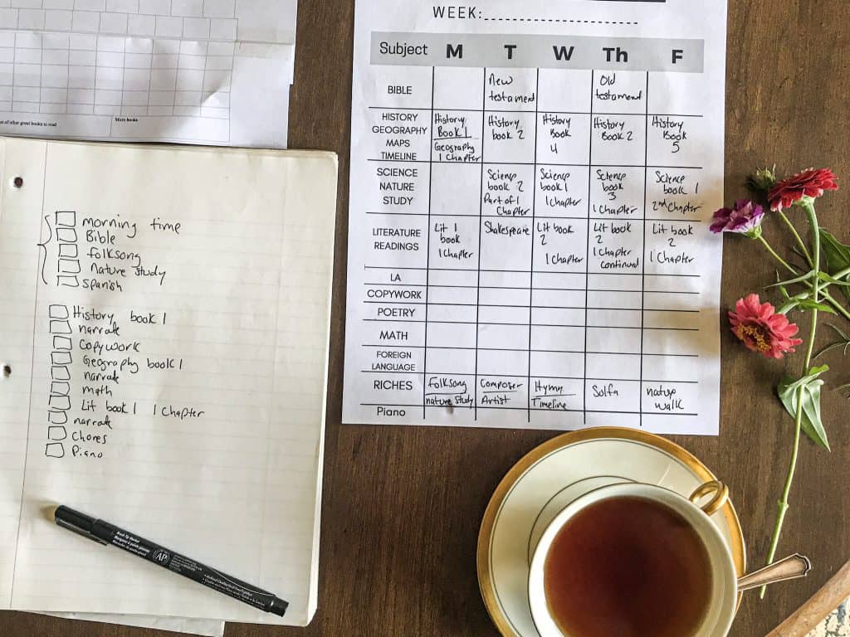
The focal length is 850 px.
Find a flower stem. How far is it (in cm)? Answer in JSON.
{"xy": [800, 396], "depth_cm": 48.6}
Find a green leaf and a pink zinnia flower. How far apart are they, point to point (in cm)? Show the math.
Green leaf: at (808, 402), depth ~ 49.2 cm
Pink zinnia flower: at (764, 328), depth ~ 47.9 cm
Gap in the image plane ~ 5.3 cm
Depth gap = 49.2 - 47.9 = 1.3 cm
Total distance = sqrt(gap in the image plane**2 + depth gap**2) = sqrt(5.3**2 + 1.3**2) = 5.5 cm
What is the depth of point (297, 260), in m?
0.494
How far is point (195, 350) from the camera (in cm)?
49.1
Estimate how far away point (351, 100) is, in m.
0.500
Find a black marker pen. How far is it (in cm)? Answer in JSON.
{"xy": [168, 559], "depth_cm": 48.0}
